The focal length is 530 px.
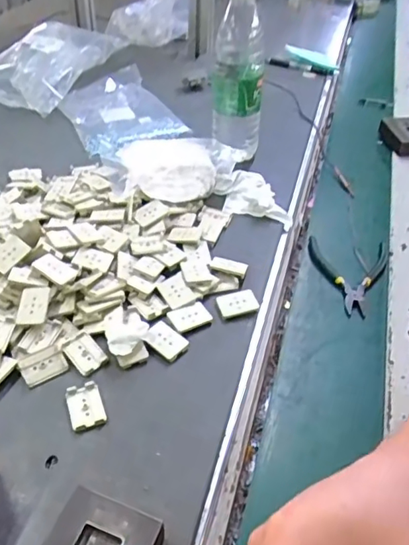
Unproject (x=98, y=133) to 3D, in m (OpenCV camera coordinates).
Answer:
(-0.148, -0.195, 0.731)

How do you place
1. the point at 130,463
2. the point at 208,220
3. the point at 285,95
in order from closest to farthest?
the point at 130,463 < the point at 208,220 < the point at 285,95

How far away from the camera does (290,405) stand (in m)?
0.49

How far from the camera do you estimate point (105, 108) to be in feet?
2.62

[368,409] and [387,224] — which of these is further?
[387,224]

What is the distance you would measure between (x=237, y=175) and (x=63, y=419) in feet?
1.23

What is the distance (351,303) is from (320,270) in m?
0.06

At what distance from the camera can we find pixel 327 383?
508 mm

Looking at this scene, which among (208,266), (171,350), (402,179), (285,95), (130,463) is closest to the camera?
(130,463)

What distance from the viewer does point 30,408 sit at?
1.419 feet

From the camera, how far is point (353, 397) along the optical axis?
50.4 centimetres

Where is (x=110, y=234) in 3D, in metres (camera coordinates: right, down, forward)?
(-0.101, -0.041, 0.560)

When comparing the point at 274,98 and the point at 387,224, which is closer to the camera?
the point at 387,224

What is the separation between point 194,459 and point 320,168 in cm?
52.3

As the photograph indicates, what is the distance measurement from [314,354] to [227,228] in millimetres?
176

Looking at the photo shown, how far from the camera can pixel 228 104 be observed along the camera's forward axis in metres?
0.65

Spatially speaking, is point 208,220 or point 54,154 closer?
point 208,220

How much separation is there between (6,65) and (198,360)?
57.6 cm

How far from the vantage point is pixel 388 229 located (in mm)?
669

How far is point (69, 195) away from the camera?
607mm

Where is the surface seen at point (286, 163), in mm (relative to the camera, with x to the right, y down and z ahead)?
(151, -203, 974)

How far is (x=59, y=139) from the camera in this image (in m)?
0.74

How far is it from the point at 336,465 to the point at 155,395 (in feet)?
0.55
